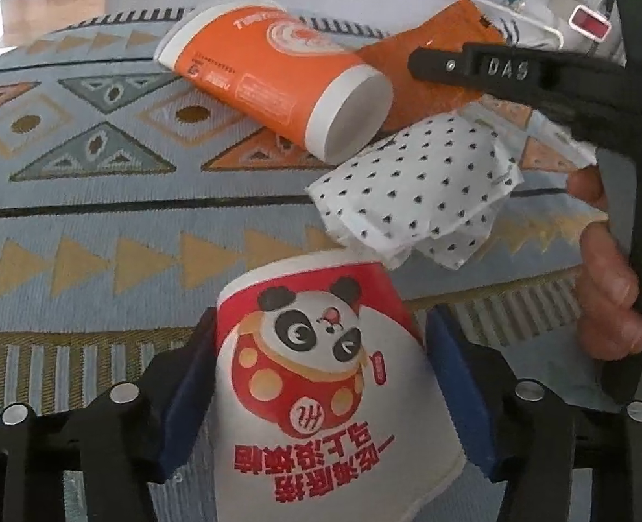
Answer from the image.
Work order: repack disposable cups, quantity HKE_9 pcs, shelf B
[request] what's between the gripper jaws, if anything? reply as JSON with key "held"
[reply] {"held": "white and red item with a cartoon panda print"}
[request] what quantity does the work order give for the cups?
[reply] The work order gives a quantity of HKE_9 pcs.
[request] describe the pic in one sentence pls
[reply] A gripper's two jaws are around a white and red item with a panda print on a patterned cloth, with an orange cup, a white packet with small dark marks and an orange wrapper behind it, and a hand at the right edge.
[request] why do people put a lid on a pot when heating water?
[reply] So it boils faster
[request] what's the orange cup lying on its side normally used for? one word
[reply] Drinking
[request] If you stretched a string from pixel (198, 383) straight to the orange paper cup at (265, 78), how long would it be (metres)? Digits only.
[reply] 0.144
